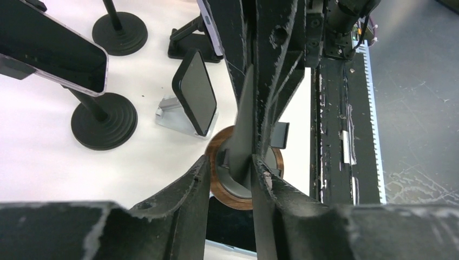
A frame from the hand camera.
[request] If the black phone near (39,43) slid sideways at a constant speed, which way, left or right, would get it out of the photo sooner?
[reply] left
[request] Poking the black phone so it moves away from the image's vertical centre line: left or right side?
[reply] right
